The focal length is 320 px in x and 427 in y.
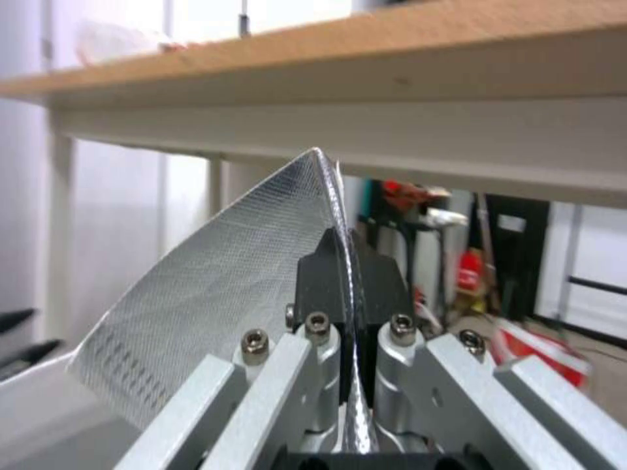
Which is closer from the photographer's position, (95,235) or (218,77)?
(218,77)

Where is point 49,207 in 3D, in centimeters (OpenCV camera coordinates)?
(-61.9, -5.2, 72.9)

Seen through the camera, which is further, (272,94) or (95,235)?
(95,235)

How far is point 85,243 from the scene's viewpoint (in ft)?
3.945

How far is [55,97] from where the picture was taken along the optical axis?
0.540m

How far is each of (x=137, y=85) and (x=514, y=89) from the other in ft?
1.272

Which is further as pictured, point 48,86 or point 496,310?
point 496,310

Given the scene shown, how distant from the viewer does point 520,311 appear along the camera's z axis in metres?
2.445

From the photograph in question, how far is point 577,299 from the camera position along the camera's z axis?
7.646ft

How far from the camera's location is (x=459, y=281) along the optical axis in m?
2.351

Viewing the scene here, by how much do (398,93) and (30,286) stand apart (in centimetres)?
140.7

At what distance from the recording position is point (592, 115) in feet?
0.695

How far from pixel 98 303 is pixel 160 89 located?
1.187m

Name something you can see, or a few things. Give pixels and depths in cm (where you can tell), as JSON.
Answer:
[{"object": "foil sheet", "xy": [215, 286]}, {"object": "table", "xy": [405, 85], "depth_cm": 24.5}]

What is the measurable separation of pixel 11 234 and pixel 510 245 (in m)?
2.894

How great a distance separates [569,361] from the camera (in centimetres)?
103.3

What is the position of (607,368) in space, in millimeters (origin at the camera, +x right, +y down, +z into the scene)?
(1752, 591, 1893)

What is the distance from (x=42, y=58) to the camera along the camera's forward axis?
1088mm
